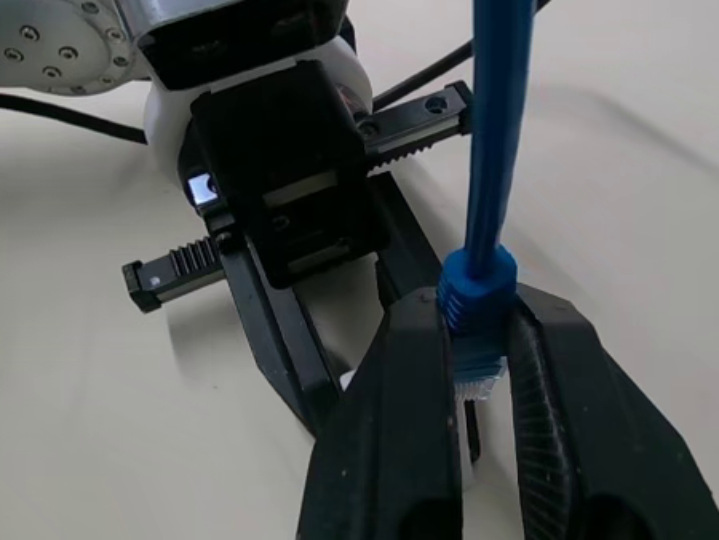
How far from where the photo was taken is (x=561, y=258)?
204 millimetres

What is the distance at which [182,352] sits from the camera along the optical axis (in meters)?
0.201

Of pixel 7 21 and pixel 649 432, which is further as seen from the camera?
pixel 7 21

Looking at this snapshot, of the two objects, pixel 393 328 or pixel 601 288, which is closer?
pixel 393 328

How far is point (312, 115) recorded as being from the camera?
0.466 feet

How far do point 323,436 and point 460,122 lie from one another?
0.108 metres

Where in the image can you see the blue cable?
(504, 56)

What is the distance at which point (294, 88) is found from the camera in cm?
14.3

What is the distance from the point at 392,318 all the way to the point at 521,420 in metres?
0.021

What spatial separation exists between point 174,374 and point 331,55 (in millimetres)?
106

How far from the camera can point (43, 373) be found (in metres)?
0.207

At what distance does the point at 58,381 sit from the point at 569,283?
0.536ft

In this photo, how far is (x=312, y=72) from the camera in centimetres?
14.5

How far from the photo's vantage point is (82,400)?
7.77 inches

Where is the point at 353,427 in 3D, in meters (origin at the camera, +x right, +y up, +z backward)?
(0.000, -0.016, -0.067)

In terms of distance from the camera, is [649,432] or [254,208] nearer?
[649,432]

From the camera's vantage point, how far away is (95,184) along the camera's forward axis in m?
0.267

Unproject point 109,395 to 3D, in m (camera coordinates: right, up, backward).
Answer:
(-0.075, -0.038, -0.197)
